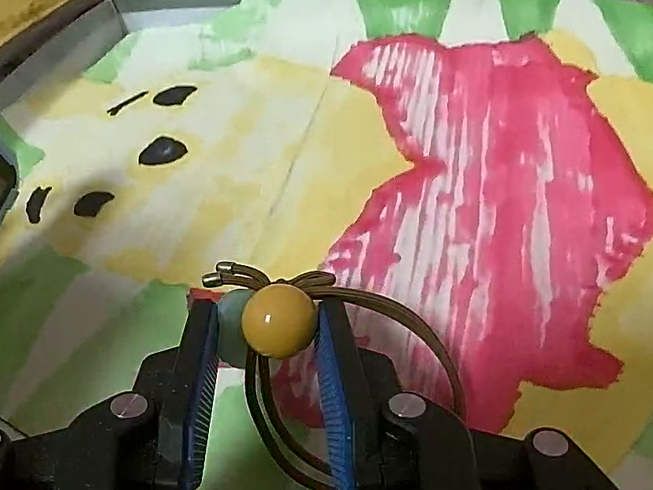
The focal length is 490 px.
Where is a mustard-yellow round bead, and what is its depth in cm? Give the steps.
Location: (281, 319)
Edges: (270, 357), (288, 284)
Size in the image = √((288 - 270)² + (357 - 284)²) = 75 px
Real size ≈ 1.8 cm
Distance = focal length · real size / size in the image = 490 · 1.8 / 75 = 11.8 cm
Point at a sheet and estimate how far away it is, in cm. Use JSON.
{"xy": [483, 155], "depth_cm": 18.0}
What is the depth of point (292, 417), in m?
0.119
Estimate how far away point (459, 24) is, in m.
0.219
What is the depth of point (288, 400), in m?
0.122
